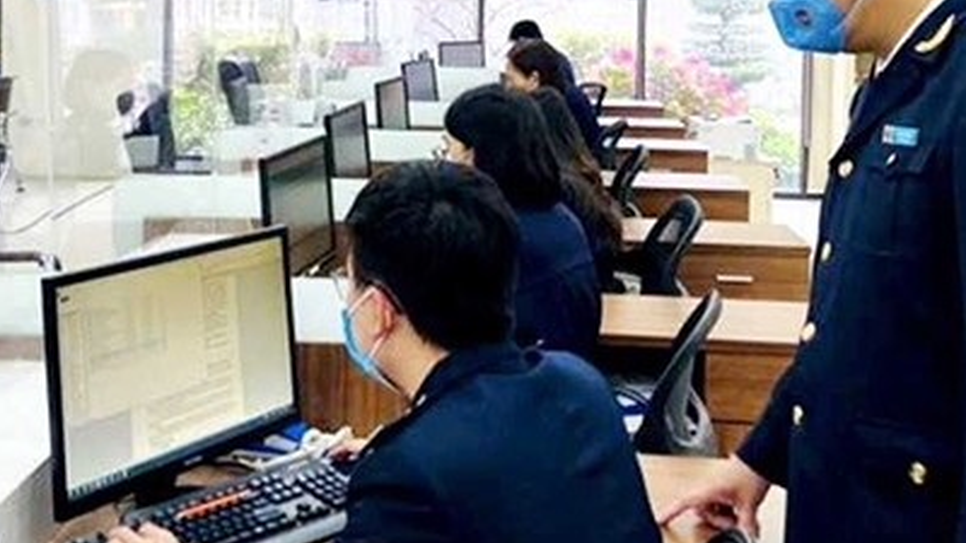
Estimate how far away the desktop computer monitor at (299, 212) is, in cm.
365.6
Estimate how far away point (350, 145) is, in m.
4.77
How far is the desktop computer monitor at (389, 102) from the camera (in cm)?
670.7
